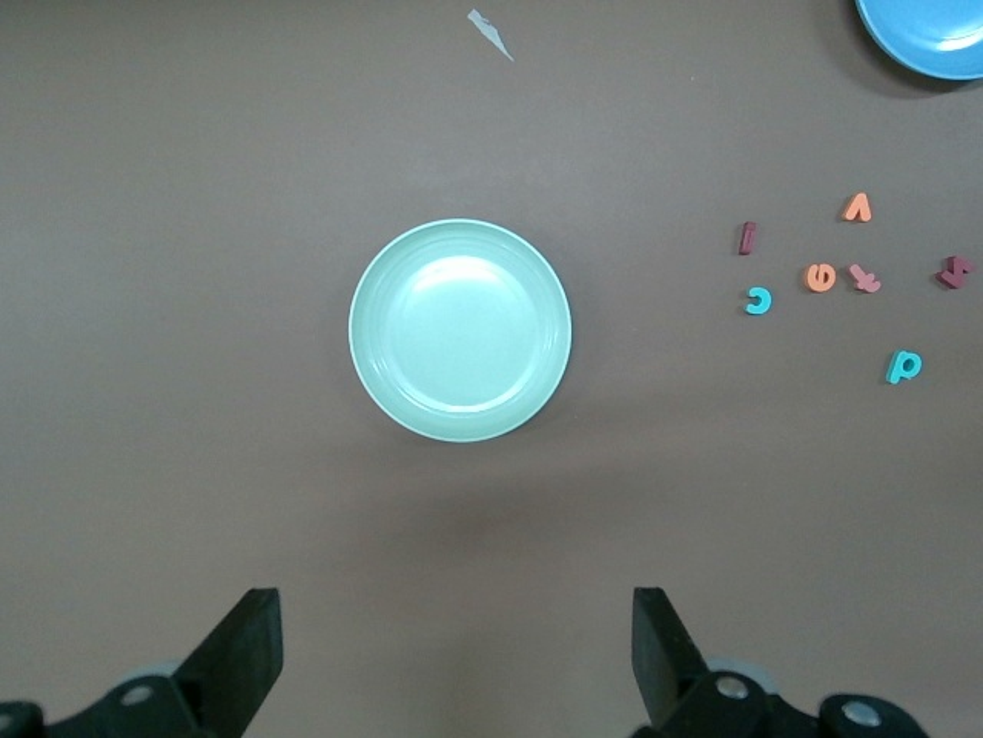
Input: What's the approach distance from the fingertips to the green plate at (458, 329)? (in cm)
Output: Around 39 cm forward.
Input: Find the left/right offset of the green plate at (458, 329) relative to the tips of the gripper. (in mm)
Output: 25 mm to the left, more or less.
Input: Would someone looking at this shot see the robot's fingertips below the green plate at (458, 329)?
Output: Yes.
